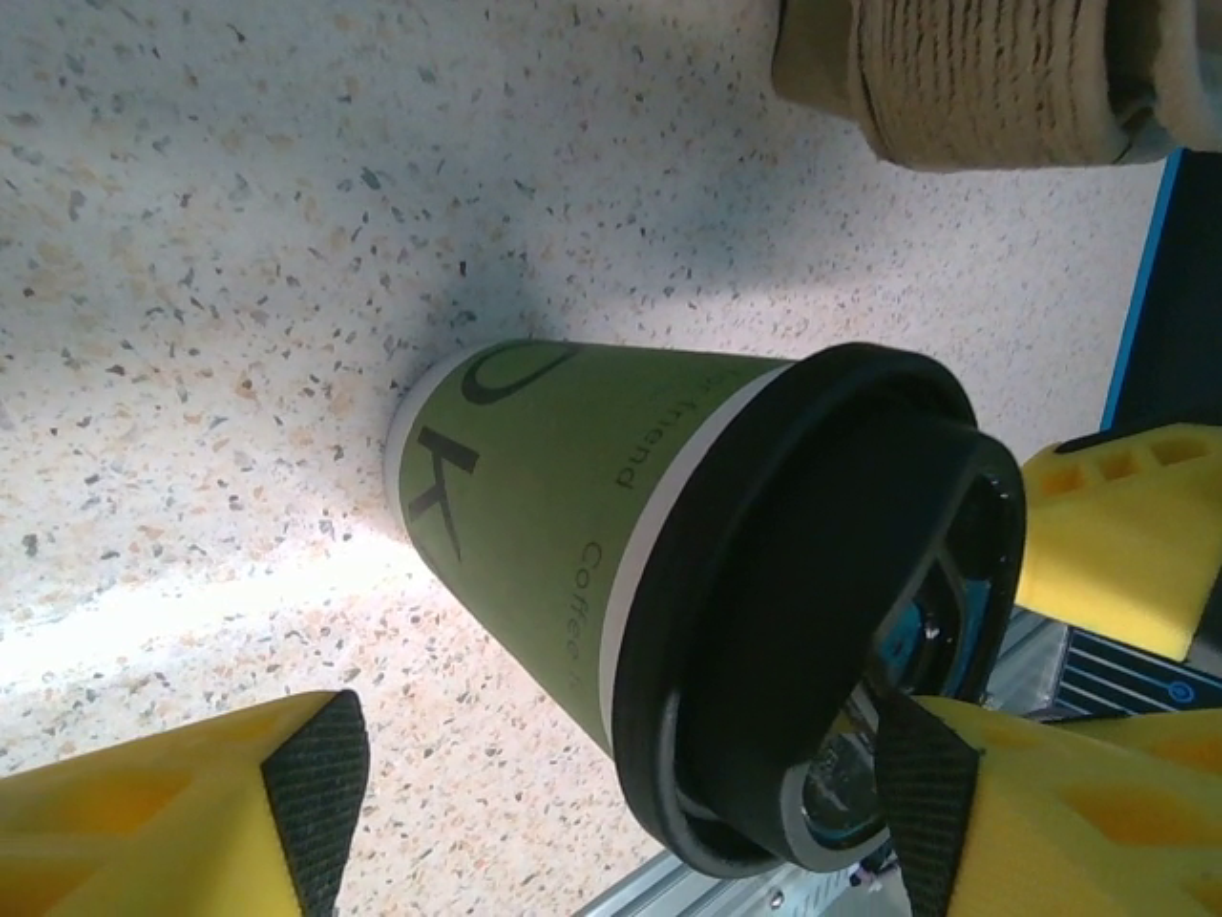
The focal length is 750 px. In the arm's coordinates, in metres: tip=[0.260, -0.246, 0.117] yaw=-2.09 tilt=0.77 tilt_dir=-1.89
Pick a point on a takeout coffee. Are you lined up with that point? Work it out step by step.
Takeout coffee: pixel (556, 516)
Going straight down, the gripper lands at: (299, 498)
Offset right in the picture ~ 0.013 m
Offset up in the picture ~ 0.016 m, ignoring height (the point only appears below the landing spot because of the viewpoint)
Picture right, in the arm's axes = (cos(yaw), sin(yaw)) = (cos(-2.09), sin(-2.09)) = (-0.496, -0.868)
Picture up, in the arm's axes = (-sin(yaw), cos(yaw)) = (0.868, -0.496)
Move = offset right * picture right + offset up * picture up = 0.013 * (-0.496, -0.868) + 0.016 * (0.868, -0.496) = (0.007, -0.019) m
Target = tip + move = (0.260, -0.246) + (0.007, -0.019) = (0.267, -0.265) m
Length of the move = sqrt(0.007**2 + (-0.019)**2) = 0.02025 m
Lined up (within 0.02 m)? 0.02025 >= 0.02, so no
